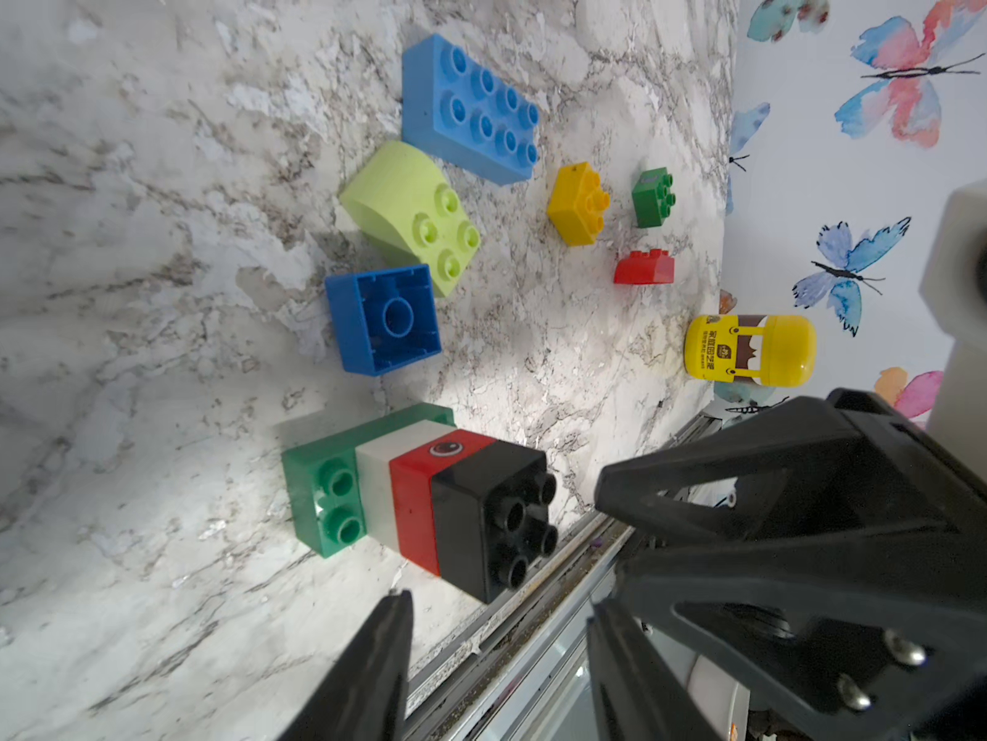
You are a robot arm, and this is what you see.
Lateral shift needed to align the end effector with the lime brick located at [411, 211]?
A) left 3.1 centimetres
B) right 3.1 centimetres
A
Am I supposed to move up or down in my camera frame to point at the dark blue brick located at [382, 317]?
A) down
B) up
B
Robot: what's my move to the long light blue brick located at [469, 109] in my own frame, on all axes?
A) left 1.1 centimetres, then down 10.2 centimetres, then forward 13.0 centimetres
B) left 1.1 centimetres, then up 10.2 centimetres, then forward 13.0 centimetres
B
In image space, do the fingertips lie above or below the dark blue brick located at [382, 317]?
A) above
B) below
B
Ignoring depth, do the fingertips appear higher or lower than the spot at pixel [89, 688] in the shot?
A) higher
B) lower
A
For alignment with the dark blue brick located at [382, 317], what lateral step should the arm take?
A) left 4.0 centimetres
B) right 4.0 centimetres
A
